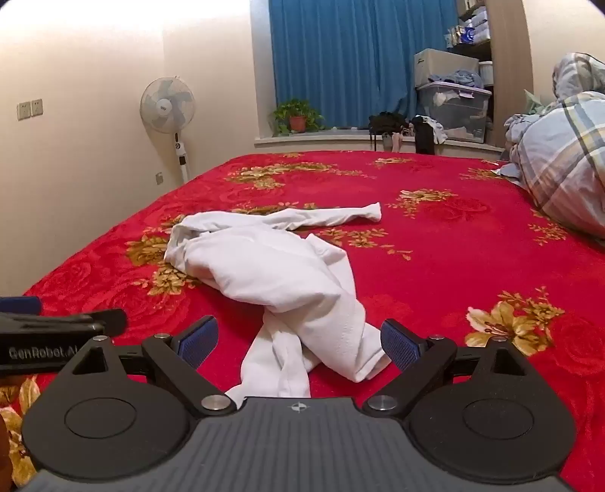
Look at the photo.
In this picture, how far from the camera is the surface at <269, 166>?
1.26 meters
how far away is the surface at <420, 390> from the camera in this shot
0.06 meters
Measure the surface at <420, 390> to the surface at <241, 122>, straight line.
2.26 meters
